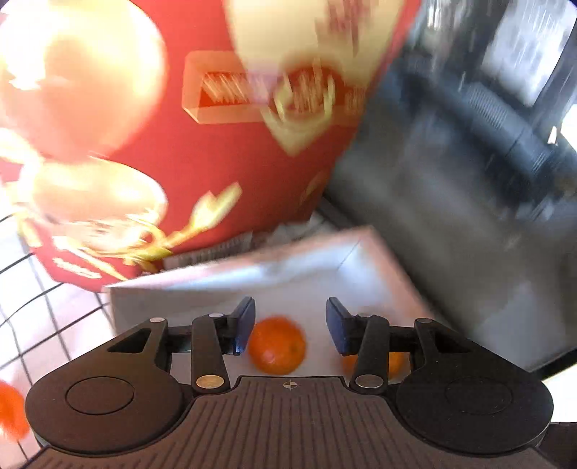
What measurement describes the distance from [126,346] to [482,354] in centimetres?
11.2

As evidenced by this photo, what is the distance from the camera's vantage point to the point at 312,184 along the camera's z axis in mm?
178

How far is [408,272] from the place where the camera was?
0.244 metres

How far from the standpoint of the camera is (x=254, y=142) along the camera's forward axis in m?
0.121

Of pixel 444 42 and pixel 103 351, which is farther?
pixel 444 42

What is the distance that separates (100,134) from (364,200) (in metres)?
0.231

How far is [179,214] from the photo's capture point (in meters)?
0.129

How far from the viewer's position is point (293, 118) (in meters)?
0.122

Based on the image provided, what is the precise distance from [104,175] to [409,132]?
247 millimetres

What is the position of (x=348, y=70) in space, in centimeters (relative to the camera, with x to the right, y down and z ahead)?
(3.0, -8.4, 11.4)

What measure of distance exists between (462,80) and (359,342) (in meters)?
0.244

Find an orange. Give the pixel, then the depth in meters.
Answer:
(278, 345), 0.162 meters

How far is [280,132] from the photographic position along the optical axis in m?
0.125

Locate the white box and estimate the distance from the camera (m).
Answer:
(216, 278), 0.147 m

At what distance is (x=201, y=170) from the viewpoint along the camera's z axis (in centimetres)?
11.7

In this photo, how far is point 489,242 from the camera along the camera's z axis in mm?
186

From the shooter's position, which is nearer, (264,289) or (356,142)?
(264,289)

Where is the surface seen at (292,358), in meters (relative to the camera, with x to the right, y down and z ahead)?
(0.002, 0.080, 0.166)

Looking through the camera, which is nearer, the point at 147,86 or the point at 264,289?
the point at 147,86
